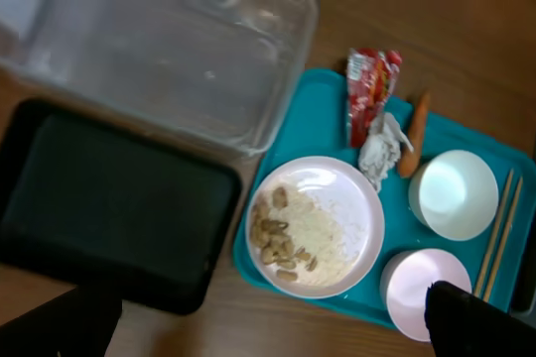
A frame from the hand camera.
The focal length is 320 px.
What forward advance puts the fingertips level with the black tray at x=104, y=207 in m? Round it. 0.27
For alignment with the black tray at x=104, y=207, is a rightward move of the end effector required? (Y/N) N
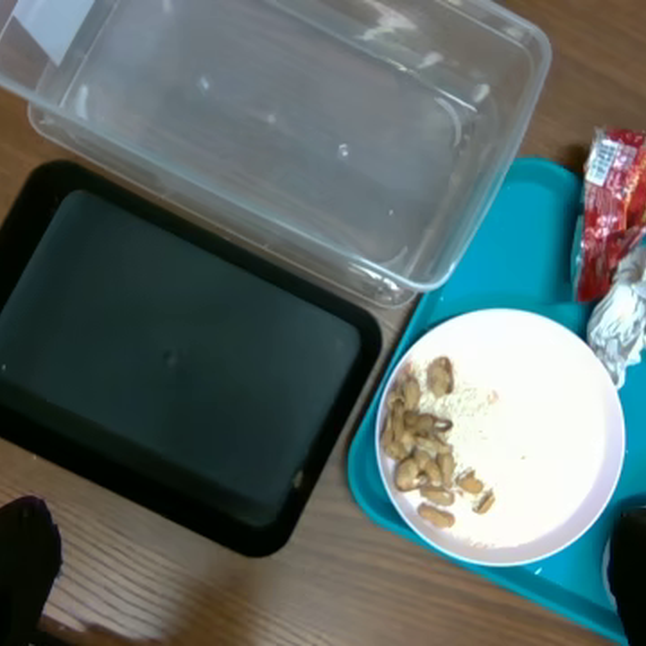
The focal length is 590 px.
What forward advance puts the fingertips level with the black tray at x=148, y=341 in m? Round it. 0.31
For alignment with the black tray, is a rightward move of the end effector required? (Y/N) N
